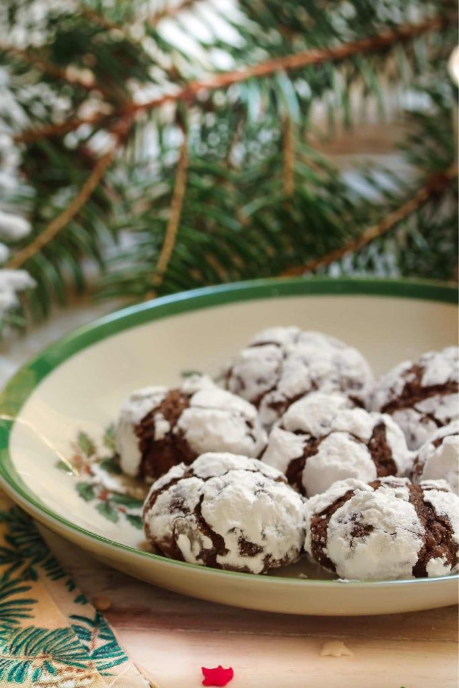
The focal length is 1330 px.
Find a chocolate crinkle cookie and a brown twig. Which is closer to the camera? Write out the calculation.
Chocolate crinkle cookie: pixel (226, 514), depth ~ 36.9 cm
Brown twig: pixel (260, 70), depth ~ 53.4 cm
Comparison: 36.9 < 53.4
Closer to the camera: chocolate crinkle cookie
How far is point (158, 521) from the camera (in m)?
0.375
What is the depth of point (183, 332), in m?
0.486
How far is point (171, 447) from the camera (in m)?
0.415
